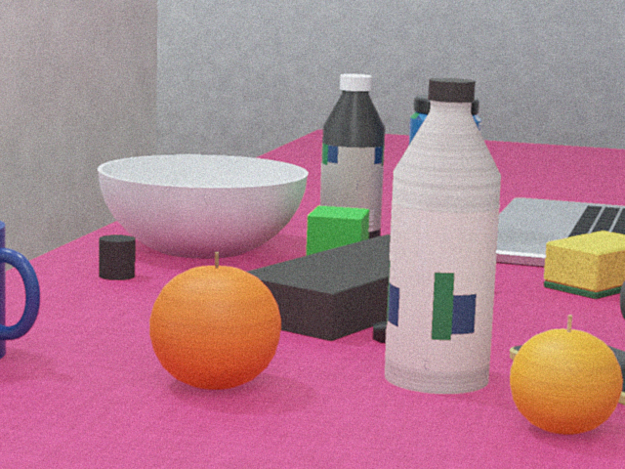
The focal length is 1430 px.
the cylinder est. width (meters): 0.03
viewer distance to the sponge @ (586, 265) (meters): 1.20
